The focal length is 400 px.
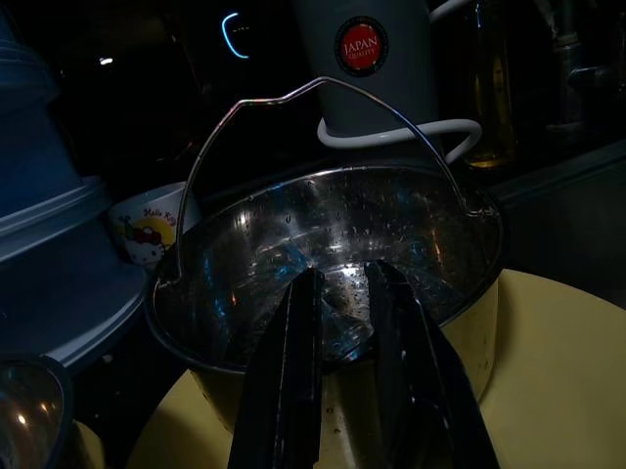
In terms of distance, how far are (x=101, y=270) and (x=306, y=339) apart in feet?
1.261

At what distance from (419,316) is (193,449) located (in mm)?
138

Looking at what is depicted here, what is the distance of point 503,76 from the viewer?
42.1cm

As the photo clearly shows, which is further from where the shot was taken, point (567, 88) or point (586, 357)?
point (567, 88)

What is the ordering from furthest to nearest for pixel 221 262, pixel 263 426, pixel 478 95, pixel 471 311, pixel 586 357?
pixel 478 95 → pixel 221 262 → pixel 586 357 → pixel 471 311 → pixel 263 426

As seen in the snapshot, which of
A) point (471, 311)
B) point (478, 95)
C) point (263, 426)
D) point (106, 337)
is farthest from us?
point (478, 95)

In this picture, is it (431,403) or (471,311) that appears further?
(471,311)

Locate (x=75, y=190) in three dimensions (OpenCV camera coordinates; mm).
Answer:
(-177, -30, 294)

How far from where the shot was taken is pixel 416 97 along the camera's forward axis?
36.7cm

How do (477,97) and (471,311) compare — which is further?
(477,97)

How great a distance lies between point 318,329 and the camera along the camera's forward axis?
8.1 centimetres

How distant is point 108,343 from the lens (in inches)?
11.81

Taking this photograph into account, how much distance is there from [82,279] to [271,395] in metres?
0.388

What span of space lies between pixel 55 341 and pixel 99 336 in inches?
1.38

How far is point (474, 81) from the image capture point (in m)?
0.421

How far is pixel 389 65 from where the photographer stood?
0.352m

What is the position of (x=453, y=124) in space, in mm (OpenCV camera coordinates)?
(128, -99, 369)

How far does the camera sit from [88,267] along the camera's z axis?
1.284 feet

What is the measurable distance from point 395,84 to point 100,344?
0.323 metres

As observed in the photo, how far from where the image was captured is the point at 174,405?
0.634 feet

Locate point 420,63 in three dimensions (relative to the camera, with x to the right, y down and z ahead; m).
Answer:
(0.096, -0.153, 0.364)

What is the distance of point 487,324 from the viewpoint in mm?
129

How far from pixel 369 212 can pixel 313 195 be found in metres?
0.034
